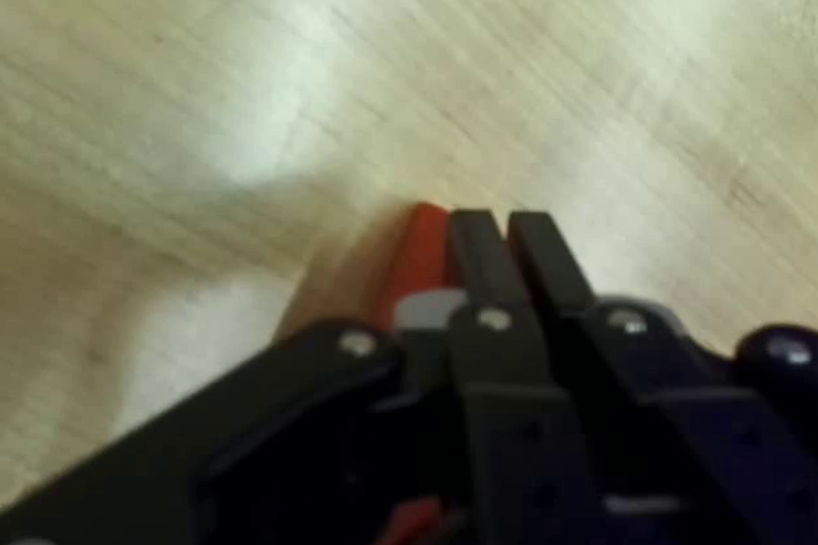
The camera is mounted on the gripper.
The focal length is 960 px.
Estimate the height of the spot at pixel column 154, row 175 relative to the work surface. 0 mm
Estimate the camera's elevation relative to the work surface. 167 mm
